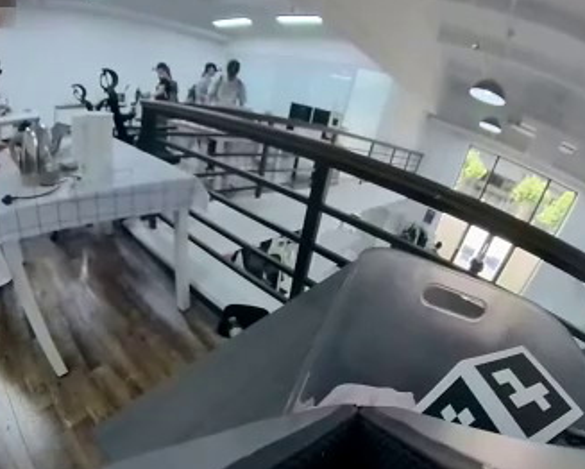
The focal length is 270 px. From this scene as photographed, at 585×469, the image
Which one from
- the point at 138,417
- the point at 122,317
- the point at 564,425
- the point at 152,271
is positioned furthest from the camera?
the point at 152,271

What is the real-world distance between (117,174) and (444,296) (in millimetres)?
1245

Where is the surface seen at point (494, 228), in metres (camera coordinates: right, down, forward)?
(0.596, -0.036, 0.668)

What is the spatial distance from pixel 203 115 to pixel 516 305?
1.477m

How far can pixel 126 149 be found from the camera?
4.861ft

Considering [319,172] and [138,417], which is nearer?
[138,417]

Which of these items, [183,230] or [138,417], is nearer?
[138,417]

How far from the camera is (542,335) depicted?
20.1 centimetres

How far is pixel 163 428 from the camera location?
27.7cm

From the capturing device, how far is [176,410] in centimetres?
30.2

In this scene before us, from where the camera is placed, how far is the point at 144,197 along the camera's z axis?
3.407 feet

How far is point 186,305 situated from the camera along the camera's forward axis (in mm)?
1483

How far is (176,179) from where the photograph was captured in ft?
3.679

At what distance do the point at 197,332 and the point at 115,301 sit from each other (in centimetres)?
54.5

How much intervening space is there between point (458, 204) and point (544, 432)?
76.1 cm

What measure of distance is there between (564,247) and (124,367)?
5.656ft

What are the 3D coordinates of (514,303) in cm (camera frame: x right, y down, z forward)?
(26.4, 7.7, 24.8)

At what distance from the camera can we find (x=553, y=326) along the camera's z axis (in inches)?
7.87

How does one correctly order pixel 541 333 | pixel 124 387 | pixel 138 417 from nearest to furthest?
pixel 541 333 → pixel 138 417 → pixel 124 387

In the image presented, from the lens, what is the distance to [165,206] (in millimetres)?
1130

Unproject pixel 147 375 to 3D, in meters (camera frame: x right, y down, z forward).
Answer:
(-0.660, 0.584, 1.060)

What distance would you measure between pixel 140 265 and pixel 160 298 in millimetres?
383
